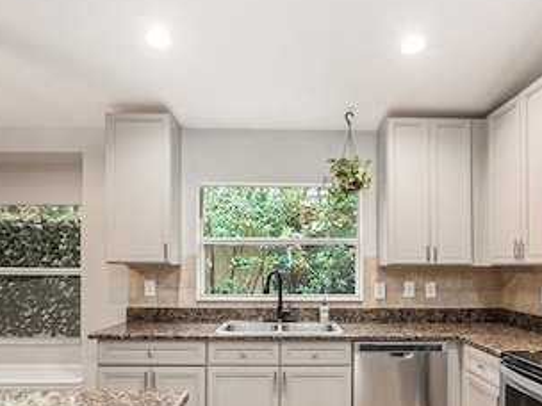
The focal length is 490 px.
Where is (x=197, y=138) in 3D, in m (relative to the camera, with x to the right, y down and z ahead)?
(-0.56, -0.48, 3.98)

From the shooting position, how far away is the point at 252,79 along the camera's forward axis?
10.7ft

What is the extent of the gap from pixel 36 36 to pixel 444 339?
9.97ft

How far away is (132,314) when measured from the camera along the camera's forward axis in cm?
376

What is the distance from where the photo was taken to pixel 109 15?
2849 millimetres

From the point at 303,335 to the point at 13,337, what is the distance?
2.62m

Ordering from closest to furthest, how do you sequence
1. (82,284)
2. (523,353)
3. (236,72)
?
(523,353) → (236,72) → (82,284)

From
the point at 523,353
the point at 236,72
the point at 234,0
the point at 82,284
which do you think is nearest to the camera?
the point at 523,353

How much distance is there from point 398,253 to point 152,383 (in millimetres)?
1875

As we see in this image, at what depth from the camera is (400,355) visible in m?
3.00

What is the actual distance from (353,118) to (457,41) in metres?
0.98

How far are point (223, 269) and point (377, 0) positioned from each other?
2.20 meters

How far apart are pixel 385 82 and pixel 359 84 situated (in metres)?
0.17

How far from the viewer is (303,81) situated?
10.7ft

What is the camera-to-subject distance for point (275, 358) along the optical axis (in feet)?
10.1

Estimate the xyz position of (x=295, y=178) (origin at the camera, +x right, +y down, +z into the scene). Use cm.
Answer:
(20, -17, 390)

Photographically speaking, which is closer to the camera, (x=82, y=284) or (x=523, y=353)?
(x=523, y=353)

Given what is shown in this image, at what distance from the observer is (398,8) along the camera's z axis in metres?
2.69

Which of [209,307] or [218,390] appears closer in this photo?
[218,390]

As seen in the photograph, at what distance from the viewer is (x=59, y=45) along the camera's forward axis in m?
3.11

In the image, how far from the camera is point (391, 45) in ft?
9.62

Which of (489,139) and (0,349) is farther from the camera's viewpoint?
(0,349)

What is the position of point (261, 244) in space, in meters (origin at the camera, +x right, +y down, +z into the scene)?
(-0.07, 0.35, 3.90)
